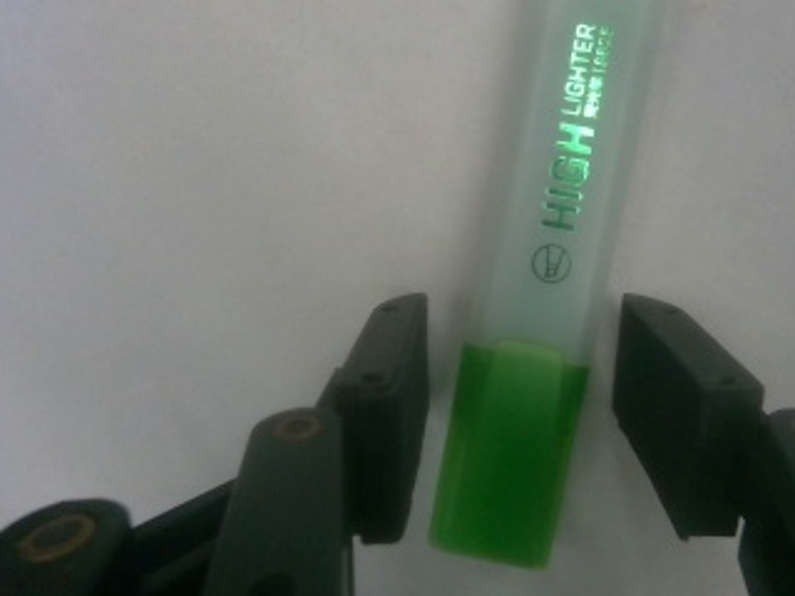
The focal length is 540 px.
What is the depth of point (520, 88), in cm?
11.0
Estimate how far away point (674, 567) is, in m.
0.11
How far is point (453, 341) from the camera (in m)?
0.11
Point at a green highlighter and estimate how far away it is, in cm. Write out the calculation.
Position in the image: (522, 366)
Endpoints: (491, 262), (603, 286)
Apparent size = sqrt((603 - 491)^2 + (286 - 262)^2) = 115 px
Physical size ≈ 2.2 cm
Distance = focal length * physical size / apparent size = 540 * 2.2 / 115 = 10.3 cm
